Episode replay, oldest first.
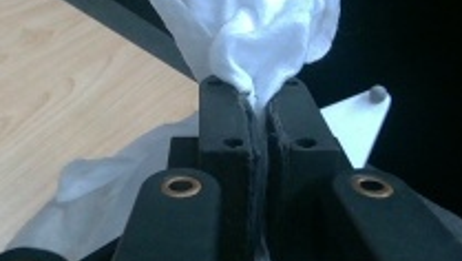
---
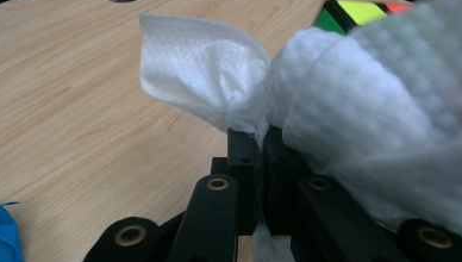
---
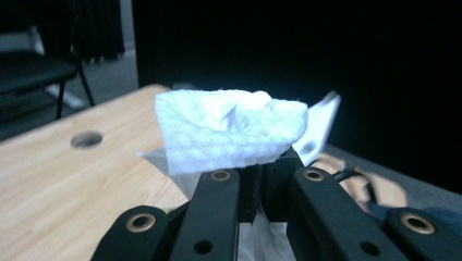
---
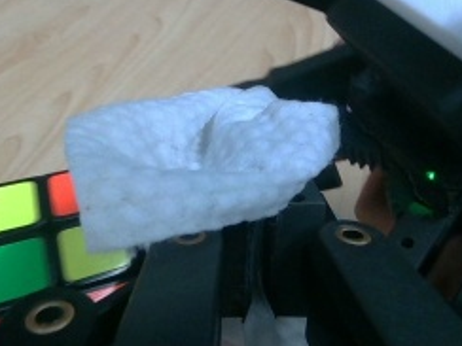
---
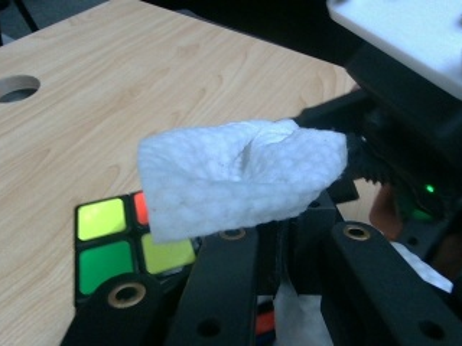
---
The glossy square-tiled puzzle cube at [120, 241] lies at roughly 10.2 cm from the camera.
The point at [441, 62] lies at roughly 6.5 cm from the camera.
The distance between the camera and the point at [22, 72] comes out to 35.6 cm.
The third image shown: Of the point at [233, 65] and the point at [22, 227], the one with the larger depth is the point at [233, 65].
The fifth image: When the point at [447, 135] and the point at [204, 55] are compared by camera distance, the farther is the point at [204, 55].
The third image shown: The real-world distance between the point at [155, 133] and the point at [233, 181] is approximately 40.6 cm.
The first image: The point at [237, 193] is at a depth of 8.3 cm.
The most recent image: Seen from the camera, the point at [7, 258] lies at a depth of 21.7 cm.
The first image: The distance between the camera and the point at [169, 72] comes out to 50.4 cm.
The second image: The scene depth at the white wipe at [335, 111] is 7.2 cm.
